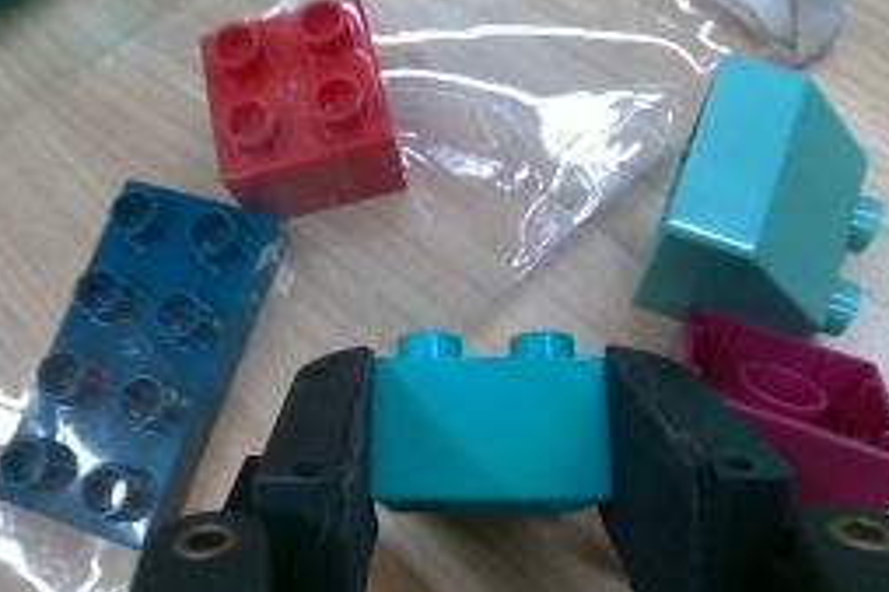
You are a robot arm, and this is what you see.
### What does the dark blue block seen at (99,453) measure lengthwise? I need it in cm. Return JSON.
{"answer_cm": 6.1}

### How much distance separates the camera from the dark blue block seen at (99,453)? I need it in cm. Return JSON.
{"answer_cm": 13.0}

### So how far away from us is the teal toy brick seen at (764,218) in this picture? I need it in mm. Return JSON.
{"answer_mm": 107}

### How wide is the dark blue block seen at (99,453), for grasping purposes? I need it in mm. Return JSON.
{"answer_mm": 31}

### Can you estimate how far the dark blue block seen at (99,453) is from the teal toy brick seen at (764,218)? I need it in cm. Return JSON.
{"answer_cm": 11.2}

